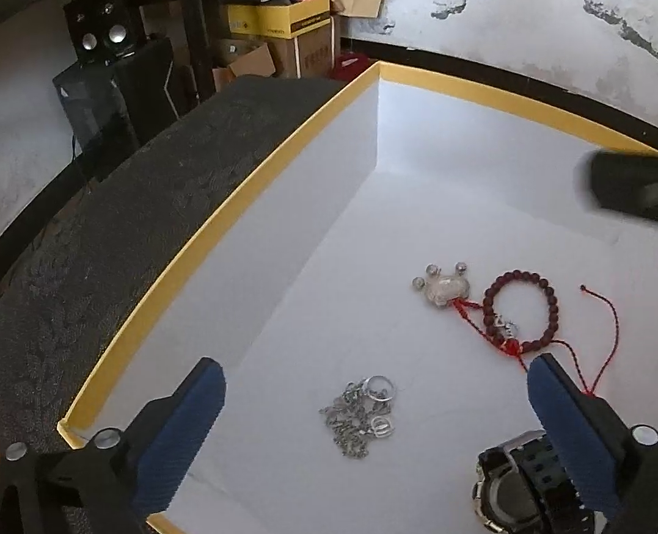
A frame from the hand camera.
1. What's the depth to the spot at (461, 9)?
The spot at (461, 9) sits about 1162 millimeters away.
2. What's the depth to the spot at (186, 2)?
The spot at (186, 2) sits about 659 millimeters away.
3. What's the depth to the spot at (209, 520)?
The spot at (209, 520) sits about 172 millimeters away.
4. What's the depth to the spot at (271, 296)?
The spot at (271, 296) sits about 245 millimeters away.
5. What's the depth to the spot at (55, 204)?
The spot at (55, 204) sits about 1014 millimeters away.
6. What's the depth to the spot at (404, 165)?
The spot at (404, 165) sits about 322 millimeters away.
